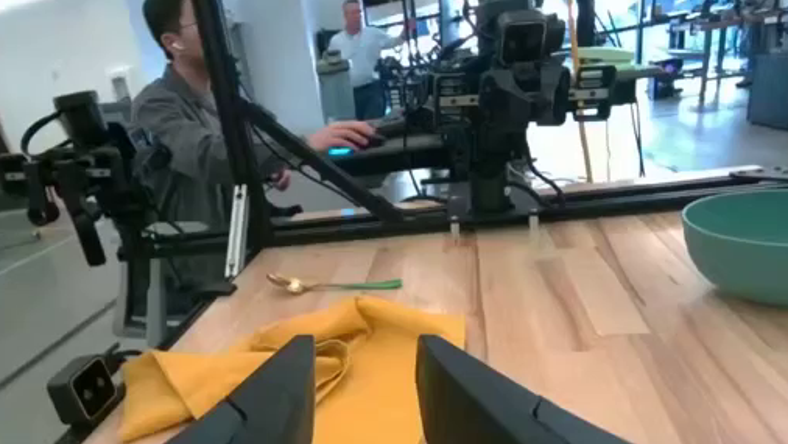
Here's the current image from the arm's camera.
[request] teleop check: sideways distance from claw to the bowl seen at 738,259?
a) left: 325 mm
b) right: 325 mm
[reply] b)
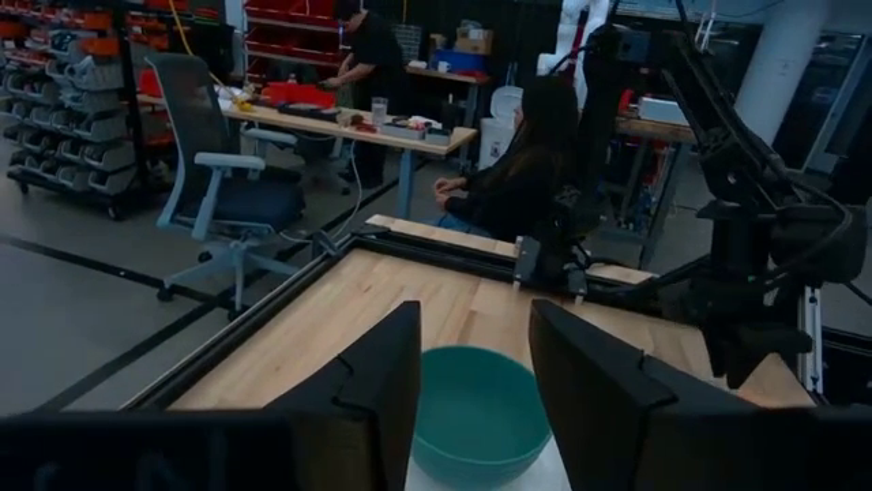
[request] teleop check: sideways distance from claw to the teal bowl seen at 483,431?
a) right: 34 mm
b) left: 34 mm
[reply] a)
